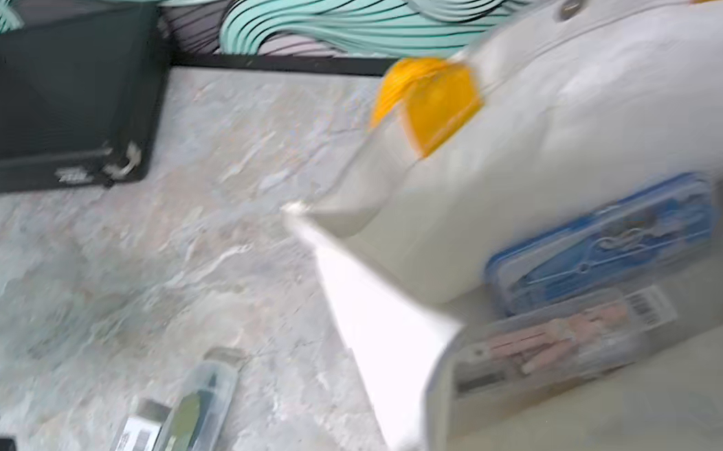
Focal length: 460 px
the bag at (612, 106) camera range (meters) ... 0.27
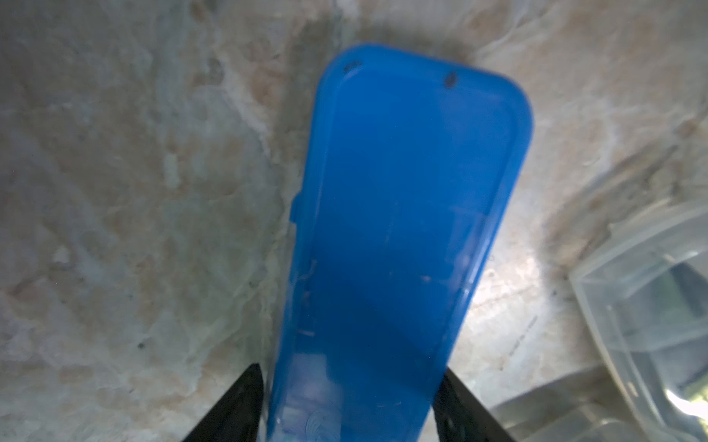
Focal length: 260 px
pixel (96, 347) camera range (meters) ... 0.10
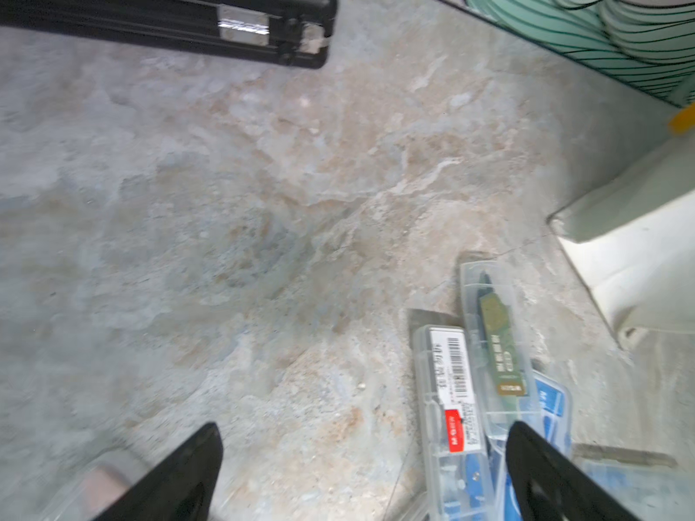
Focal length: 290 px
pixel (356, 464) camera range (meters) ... 0.20
